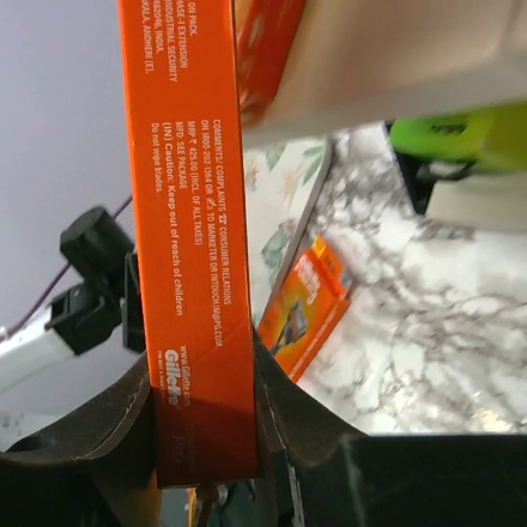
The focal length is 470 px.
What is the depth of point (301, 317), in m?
0.559
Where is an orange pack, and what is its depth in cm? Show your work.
Location: (185, 143)
Edge pixels: (138, 243), (245, 236)
Apparent size = sqrt((245 - 138)**2 + (243 - 236)**2) = 107 px
Physical size ~ 2.4 cm
Distance = focal length * physical size / apparent size = 470 * 2.4 / 107 = 10.5 cm
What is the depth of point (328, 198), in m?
0.596
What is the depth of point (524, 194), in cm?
32.2
